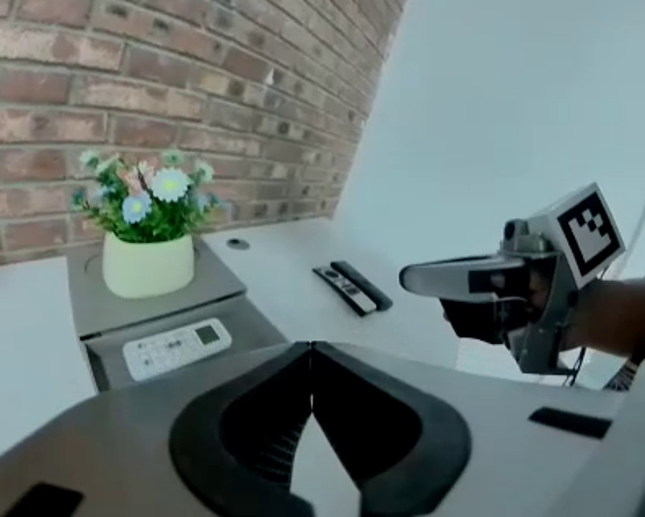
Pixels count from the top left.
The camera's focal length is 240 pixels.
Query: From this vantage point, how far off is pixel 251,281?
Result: 48 cm.
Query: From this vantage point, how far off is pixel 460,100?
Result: 69 cm.
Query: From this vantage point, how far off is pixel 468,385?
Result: 7 cm.
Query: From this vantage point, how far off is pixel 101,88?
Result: 24 cm.
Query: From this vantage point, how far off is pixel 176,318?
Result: 29 cm.
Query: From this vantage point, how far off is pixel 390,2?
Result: 59 cm.
